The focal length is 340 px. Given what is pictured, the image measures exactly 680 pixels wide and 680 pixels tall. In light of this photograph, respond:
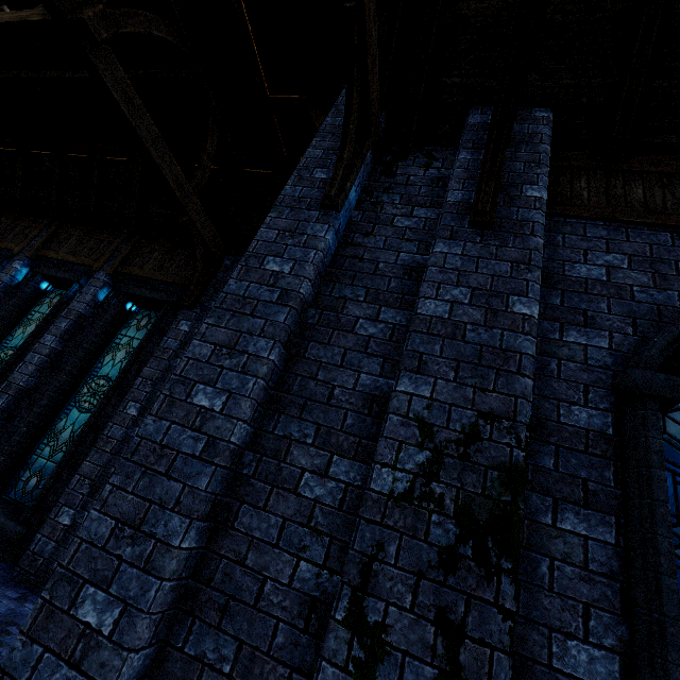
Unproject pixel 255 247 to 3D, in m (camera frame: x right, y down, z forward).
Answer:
(-0.91, -1.01, 3.68)

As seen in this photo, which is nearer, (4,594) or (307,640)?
(307,640)

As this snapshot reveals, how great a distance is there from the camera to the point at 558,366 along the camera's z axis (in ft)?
9.40

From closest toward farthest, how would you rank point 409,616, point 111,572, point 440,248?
point 409,616, point 111,572, point 440,248

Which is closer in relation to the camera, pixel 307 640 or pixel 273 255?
pixel 307 640

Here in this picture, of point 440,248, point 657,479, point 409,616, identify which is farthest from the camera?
point 440,248

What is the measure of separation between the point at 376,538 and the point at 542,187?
3674mm

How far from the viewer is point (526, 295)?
292 cm

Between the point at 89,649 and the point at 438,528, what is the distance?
228cm

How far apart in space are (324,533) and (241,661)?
89cm

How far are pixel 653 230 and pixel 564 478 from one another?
9.15 ft

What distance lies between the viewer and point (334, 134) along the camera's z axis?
456cm

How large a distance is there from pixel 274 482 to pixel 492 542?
1588mm

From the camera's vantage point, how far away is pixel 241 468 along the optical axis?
280 cm

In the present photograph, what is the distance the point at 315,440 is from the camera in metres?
2.84

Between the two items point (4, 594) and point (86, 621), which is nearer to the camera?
point (86, 621)

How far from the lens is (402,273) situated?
359cm

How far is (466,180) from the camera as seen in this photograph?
375 centimetres

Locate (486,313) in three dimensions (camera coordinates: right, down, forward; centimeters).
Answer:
(124, -22, 288)

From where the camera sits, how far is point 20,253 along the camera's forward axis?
953 cm

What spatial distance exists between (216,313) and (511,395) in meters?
2.67

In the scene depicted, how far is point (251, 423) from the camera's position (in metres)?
2.86

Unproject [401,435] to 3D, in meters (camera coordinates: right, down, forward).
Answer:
(0.45, 0.69, 2.48)
